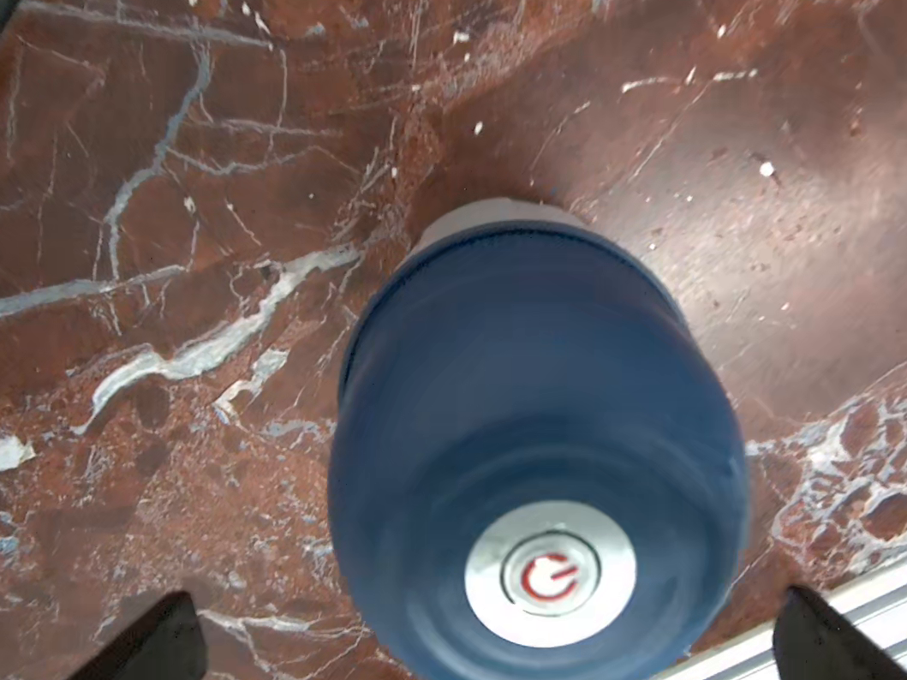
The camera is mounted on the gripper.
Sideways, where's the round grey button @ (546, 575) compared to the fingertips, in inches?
0.4 inches to the right
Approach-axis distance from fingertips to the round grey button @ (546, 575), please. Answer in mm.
5 millimeters
